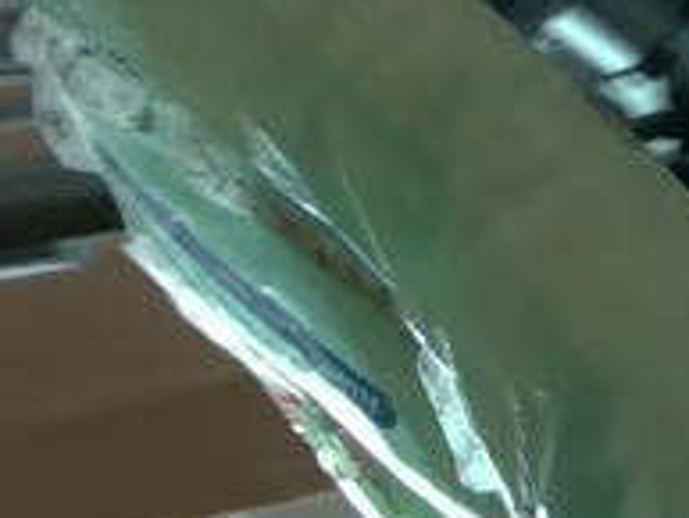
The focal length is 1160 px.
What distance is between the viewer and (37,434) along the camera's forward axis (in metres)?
1.02

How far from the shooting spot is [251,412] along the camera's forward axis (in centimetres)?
103.9

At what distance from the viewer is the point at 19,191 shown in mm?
467

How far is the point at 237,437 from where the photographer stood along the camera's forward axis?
1.04 m

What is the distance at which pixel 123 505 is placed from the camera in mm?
1054

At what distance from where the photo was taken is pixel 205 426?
1040mm

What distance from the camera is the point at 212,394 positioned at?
3.379ft
